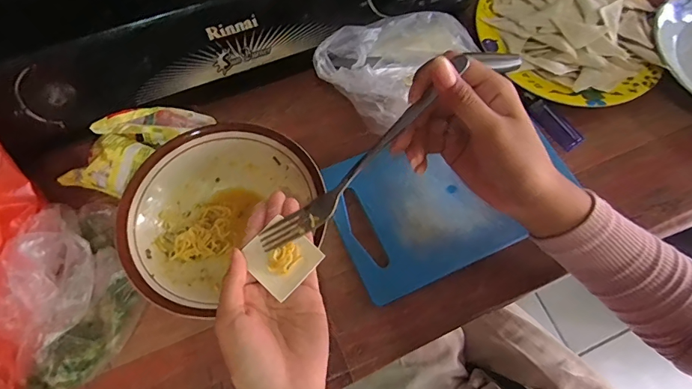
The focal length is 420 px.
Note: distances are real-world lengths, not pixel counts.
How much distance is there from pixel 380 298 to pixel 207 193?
0.194m

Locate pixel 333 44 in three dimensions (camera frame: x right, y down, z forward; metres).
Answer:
(-0.013, -0.159, 0.444)

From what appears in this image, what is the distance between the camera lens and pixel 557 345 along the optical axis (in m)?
0.486

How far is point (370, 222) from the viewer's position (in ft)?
1.331

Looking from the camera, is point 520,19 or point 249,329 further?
point 520,19

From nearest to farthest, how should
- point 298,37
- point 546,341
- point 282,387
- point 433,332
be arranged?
point 282,387, point 433,332, point 298,37, point 546,341

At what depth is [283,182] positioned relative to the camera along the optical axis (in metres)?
0.405

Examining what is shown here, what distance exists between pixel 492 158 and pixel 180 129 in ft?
0.985

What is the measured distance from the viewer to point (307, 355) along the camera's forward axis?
273 mm

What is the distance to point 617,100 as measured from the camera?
0.460 meters

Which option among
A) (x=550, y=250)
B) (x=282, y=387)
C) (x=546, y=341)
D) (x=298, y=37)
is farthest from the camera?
(x=546, y=341)

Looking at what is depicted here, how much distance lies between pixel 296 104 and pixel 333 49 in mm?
70

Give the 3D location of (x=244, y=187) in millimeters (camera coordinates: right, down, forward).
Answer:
(-101, -7, 415)

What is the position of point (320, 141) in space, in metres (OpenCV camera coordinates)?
(-0.028, -0.058, 0.454)

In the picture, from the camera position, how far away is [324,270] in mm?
397

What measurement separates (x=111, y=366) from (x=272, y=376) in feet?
0.634

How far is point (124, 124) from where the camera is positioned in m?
0.404

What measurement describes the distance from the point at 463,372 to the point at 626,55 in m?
0.398

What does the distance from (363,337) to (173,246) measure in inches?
7.49

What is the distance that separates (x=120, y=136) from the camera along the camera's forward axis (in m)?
0.406

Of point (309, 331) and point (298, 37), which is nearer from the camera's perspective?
point (309, 331)

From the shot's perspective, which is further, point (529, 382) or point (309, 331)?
point (529, 382)

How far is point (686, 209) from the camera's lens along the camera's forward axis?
1.453 ft
